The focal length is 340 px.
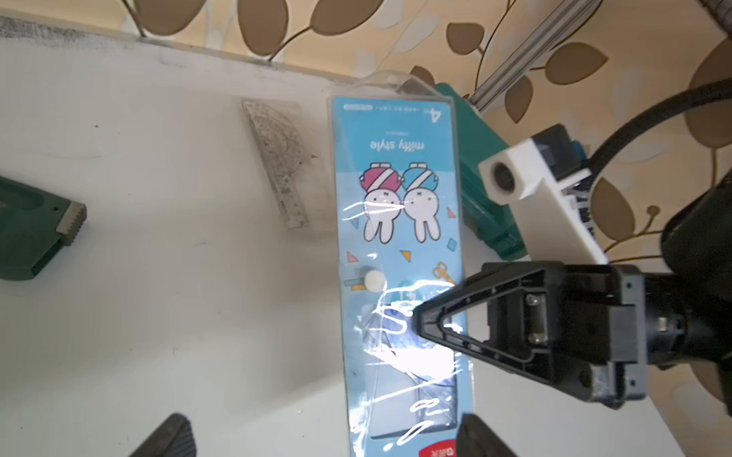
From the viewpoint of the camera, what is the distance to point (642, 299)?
7.74 inches

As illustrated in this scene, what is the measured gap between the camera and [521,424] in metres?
0.396

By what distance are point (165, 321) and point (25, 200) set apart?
0.394ft

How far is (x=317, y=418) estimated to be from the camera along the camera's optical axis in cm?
26.6

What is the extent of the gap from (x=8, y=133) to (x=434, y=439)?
371mm

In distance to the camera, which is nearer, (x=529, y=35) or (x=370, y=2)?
(x=370, y=2)

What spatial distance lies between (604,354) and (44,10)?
1.735ft

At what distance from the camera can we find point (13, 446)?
0.521 feet

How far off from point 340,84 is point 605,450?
589 millimetres

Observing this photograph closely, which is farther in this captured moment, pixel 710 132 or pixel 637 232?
pixel 637 232

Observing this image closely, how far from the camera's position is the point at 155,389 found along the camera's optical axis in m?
0.210

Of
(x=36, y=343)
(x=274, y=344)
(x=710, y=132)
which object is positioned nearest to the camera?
(x=36, y=343)

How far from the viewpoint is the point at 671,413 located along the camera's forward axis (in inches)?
25.07

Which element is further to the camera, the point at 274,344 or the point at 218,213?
the point at 218,213

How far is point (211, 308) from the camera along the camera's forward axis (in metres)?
0.257

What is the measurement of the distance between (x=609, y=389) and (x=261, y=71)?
44.5 cm

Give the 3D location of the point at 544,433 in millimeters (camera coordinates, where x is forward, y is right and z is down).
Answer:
(412, 206, 226)

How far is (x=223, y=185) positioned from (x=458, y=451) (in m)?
0.294

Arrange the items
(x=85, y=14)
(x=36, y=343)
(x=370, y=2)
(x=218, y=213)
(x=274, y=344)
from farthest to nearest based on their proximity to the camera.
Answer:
1. (x=370, y=2)
2. (x=85, y=14)
3. (x=218, y=213)
4. (x=274, y=344)
5. (x=36, y=343)

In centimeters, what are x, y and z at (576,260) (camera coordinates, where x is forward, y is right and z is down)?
(22.7, 13.0, 2.0)

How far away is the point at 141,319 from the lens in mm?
224

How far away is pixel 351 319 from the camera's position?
7.91 inches

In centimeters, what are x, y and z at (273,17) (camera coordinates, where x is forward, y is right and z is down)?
(42.7, -12.2, -25.3)
